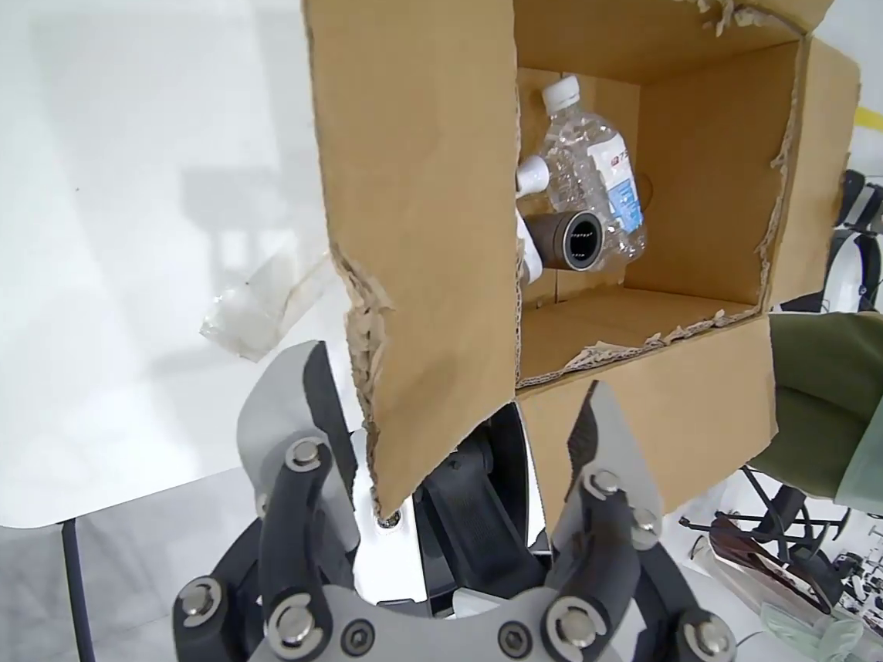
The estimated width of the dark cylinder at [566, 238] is 2.3 inches.
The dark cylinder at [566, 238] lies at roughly 11.7 inches from the camera.
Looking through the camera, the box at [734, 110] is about 11.9 inches away.
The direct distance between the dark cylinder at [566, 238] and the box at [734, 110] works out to 7.8 inches.
